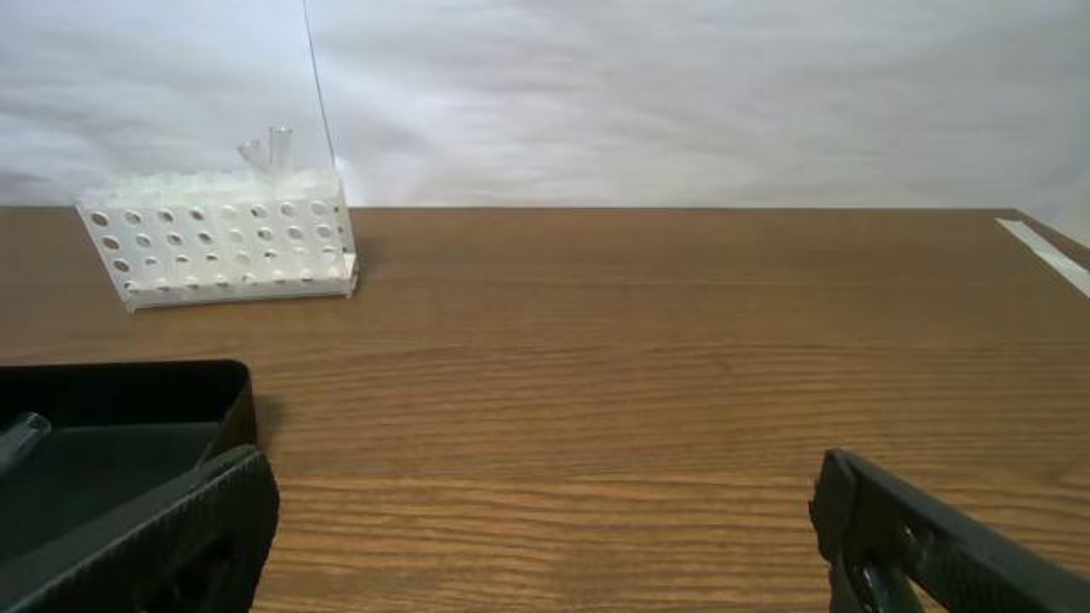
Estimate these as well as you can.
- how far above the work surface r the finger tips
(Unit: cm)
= 16.9
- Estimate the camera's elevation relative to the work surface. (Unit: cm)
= 24.9
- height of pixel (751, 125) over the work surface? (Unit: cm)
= 9.4
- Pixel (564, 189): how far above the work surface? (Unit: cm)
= 2.3
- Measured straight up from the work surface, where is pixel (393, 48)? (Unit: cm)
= 16.4
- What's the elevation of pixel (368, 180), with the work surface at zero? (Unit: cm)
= 3.1
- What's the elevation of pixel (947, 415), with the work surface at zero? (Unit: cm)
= 0.0
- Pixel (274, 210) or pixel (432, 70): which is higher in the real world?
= pixel (432, 70)
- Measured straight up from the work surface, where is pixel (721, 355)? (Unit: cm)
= 0.0
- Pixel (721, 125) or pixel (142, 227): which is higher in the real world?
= pixel (721, 125)
